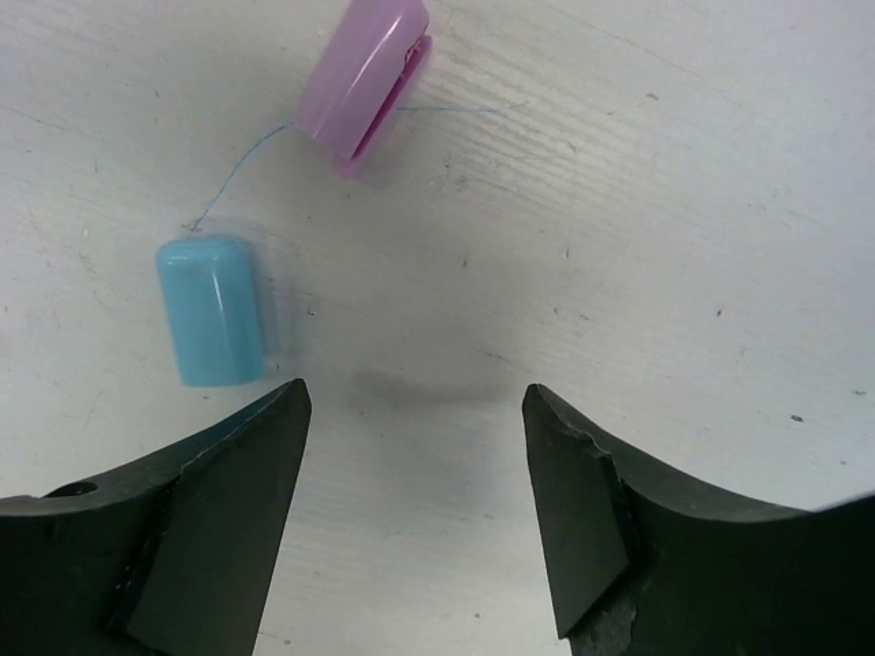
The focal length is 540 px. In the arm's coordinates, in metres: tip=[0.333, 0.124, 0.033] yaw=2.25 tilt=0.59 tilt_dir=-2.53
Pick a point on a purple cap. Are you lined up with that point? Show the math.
Purple cap: pixel (378, 47)
Going straight down, the gripper lands at: (414, 371)
Offset right in the picture ~ -0.009 m
Offset up in the picture ~ 0.087 m
Picture right, in the arm's axes = (cos(yaw), sin(yaw)) = (cos(2.25), sin(2.25)) = (-0.628, 0.778)
Picture up, in the arm's axes = (-sin(yaw), cos(yaw)) = (-0.778, -0.628)
Move = offset right * picture right + offset up * picture up = -0.009 * (-0.628, 0.778) + 0.087 * (-0.778, -0.628) = (-0.062, -0.062) m
Goal = tip + move = (0.333, 0.124) + (-0.062, -0.062) = (0.271, 0.062) m
Length of the move = sqrt((-0.062)**2 + (-0.062)**2) = 0.088 m
Lined up (within 0.02 m)? 0.088 >= 0.02, so no
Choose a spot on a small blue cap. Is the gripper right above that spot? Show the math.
Small blue cap: pixel (205, 274)
Going straight down, the gripper lands at: (414, 371)
Offset right in the picture ~ -0.055 m
Offset up in the picture ~ 0.034 m
Picture right, in the arm's axes = (cos(yaw), sin(yaw)) = (cos(2.25), sin(2.25)) = (-0.628, 0.778)
Picture up, in the arm's axes = (-sin(yaw), cos(yaw)) = (-0.778, -0.628)
Move = offset right * picture right + offset up * picture up = -0.055 * (-0.628, 0.778) + 0.034 * (-0.778, -0.628) = (0.008, -0.064) m
Goal = tip + move = (0.333, 0.124) + (0.008, -0.064) = (0.341, 0.060) m
Length of the move = sqrt(0.008**2 + (-0.064)**2) = 0.064 m
Lined up (within 0.02 m)? 0.064 >= 0.02, so no
